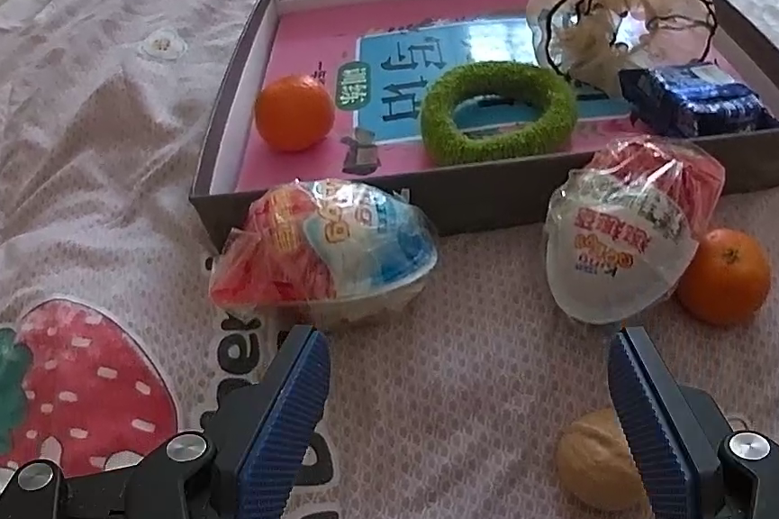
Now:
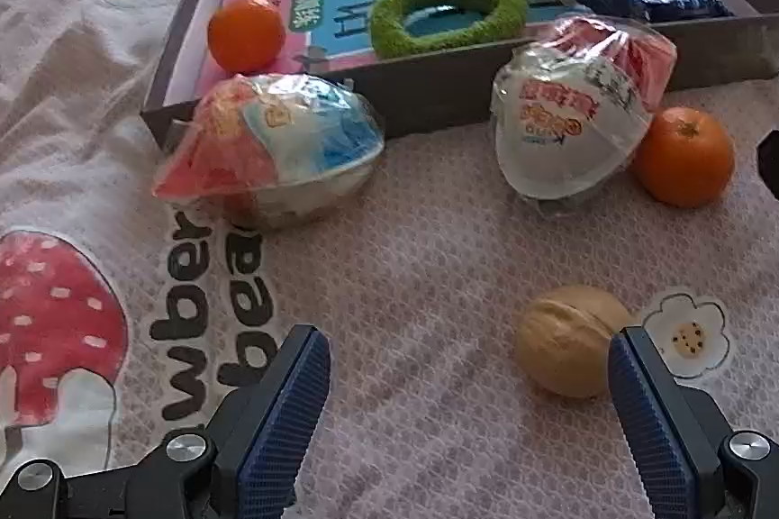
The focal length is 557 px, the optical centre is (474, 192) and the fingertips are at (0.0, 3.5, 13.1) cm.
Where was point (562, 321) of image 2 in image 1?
[603, 447]
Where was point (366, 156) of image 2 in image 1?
[421, 271]
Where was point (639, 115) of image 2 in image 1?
[687, 245]
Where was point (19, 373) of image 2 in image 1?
[63, 446]
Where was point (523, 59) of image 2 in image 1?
[579, 184]
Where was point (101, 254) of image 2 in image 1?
[148, 337]
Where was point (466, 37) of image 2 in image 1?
[519, 143]
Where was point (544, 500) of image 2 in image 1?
out of view
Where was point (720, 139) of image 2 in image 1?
[758, 263]
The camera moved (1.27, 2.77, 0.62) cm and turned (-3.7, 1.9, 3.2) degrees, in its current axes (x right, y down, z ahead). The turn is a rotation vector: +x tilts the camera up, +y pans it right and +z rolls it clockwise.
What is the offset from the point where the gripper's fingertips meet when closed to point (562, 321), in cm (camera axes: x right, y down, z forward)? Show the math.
In image 1: (603, 447)
Lens distortion: too large to triangulate
Estimated depth ≈ 14.7 cm
Right of the camera = (x - centre x) × depth / focal length = (562 - 474) × 14.7 / 557 = 2.3 cm
Down from the camera = (y - centre y) × depth / focal length = (321 - 192) × 14.7 / 557 = 3.4 cm
Offset = (right, down, depth) - fingertips = (2.3, 3.4, 14.7) - (0.0, 3.5, 13.1) = (2.3, -0.1, 1.6) cm
If I closed now, would that point be between the fingertips? no
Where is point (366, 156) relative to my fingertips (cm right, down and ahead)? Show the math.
In image 1: (421, 271)
Lens distortion: small
Corrected for the turn = (421, 271) rotated by (3.7, -1.9, -3.2) degrees = (406, 238)
Parallax in y = 238 - 156 = 82 px
Pixels from centre = 238 - 192 = 46 px
Depth = (focal length × move down - pixels from centre × move ahead) / parallax = (557 × 2.77 - 46 × 0.62) / 82 = (1542.89 - 28.52) / 82 = 1514.37 / 82 = 18.5 cm
Right of the camera = (x - centre x) × depth / focal length = (366 - 474) × 18.5 / 557 = -3.6 cm
Down from the camera = (y - centre y) × depth / focal length = (156 - 192) × 18.5 / 557 = -1.2 cm
Offset = (right, down, depth) - fingertips = (-3.6, -1.2, 18.5) - (0.0, 3.5, 13.1) = (-3.6, -4.7, 5.4) cm
If I closed now, would that point be between the fingertips? no
